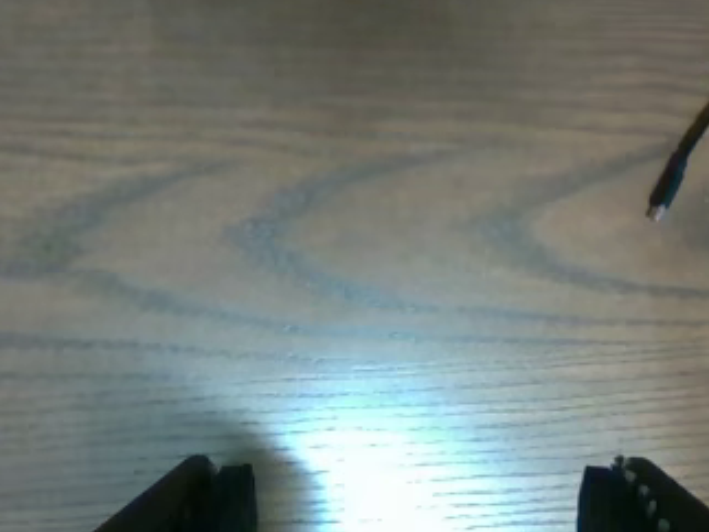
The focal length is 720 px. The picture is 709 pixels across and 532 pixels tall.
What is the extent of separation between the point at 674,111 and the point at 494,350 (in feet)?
0.469

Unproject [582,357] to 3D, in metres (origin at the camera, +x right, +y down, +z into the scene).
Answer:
(0.109, 0.043, 0.332)

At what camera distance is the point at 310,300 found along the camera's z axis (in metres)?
0.327

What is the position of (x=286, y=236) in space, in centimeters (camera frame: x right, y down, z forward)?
(-3.0, -1.4, 32.5)

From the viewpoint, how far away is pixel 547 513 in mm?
336

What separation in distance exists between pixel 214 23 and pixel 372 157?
9.1 centimetres

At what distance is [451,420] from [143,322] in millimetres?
146

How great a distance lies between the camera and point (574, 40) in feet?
1.058

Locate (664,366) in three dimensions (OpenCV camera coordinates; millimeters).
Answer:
(150, 48, 333)

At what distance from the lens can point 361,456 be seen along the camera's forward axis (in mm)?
332

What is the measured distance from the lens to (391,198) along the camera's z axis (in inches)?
12.79

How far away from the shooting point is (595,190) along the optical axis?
327 mm

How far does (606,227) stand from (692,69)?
3.42 inches

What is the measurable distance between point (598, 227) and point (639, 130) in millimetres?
50

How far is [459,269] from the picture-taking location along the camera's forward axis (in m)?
0.328

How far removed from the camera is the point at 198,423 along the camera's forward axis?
329 millimetres

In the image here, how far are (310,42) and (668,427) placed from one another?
0.248 meters

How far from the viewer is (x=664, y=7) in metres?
0.323
